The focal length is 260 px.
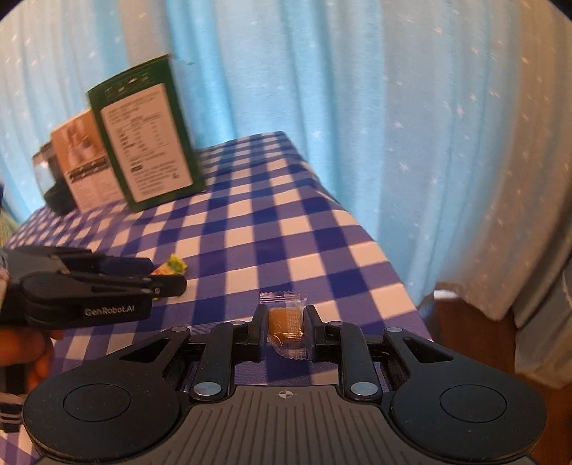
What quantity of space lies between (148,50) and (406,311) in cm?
66.5

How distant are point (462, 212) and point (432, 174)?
0.220 meters

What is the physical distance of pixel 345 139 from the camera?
2.012 ft

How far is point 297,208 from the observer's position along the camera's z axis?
11.42 inches

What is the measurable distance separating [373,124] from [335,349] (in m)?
0.611

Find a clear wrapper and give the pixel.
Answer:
(286, 327)

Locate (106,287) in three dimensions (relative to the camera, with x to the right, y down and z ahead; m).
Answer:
(-0.109, 0.024, 0.136)

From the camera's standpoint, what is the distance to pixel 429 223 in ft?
2.233

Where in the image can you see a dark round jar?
(49, 178)

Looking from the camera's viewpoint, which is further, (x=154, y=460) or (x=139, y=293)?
(x=139, y=293)

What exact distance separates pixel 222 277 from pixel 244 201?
4.77 inches

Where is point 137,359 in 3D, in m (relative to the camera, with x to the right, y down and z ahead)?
(-0.046, 0.035, 0.069)

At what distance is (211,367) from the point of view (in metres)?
0.065

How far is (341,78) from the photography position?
0.512 m

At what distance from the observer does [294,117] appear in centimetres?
57.6

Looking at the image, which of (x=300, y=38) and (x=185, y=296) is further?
(x=300, y=38)

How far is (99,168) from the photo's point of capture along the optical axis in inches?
14.90

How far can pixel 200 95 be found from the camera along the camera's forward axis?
1.843 ft

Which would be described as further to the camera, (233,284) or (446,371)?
(233,284)
